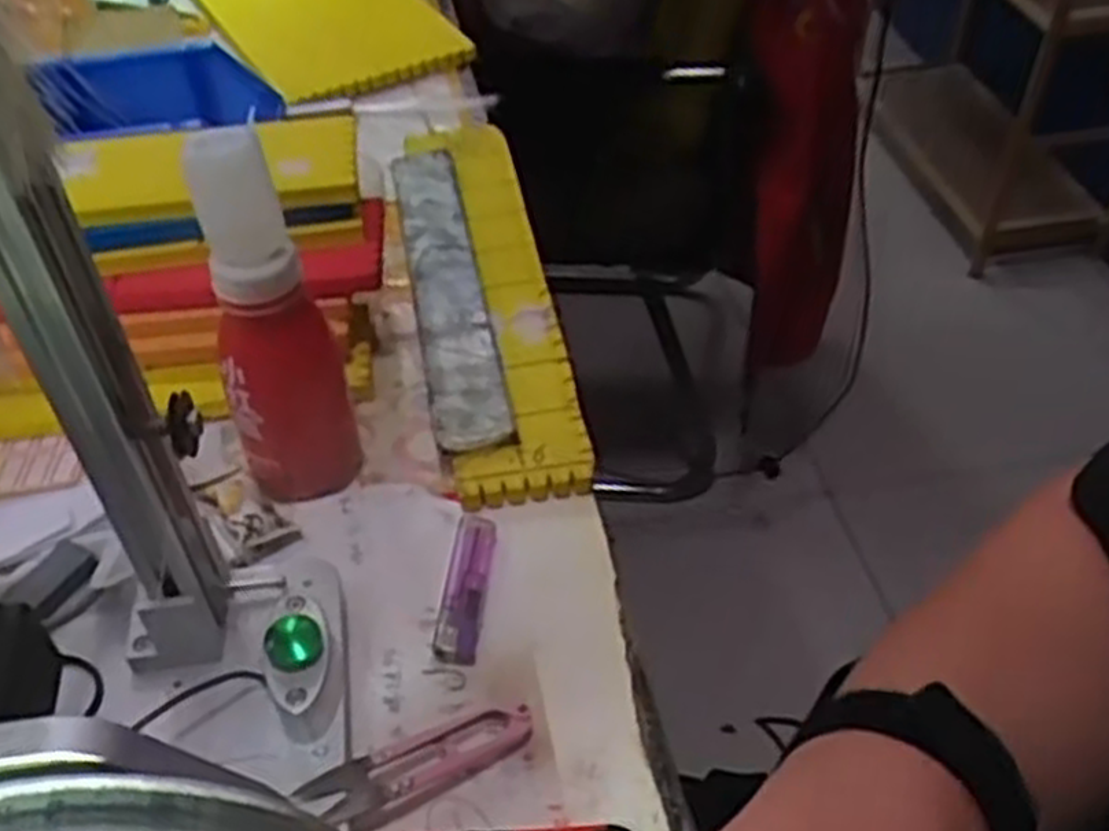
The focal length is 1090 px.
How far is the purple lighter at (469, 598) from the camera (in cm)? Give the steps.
Edge pixels: (478, 514), (451, 664)
Real span ≈ 7.0 cm
Apparent span = √((478 - 451)² + (664 - 514)²) = 152 px
Depth = focal length × real span / apparent span = 1090 × 7.0 / 152 = 50.2 cm
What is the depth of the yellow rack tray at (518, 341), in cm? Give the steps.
Edge pixels: (460, 127), (526, 501)
Real span ≈ 22.6 cm
Apparent span = √((526 - 460)² + (501 - 127)²) = 380 px
Depth = focal length × real span / apparent span = 1090 × 22.6 / 380 = 64.8 cm
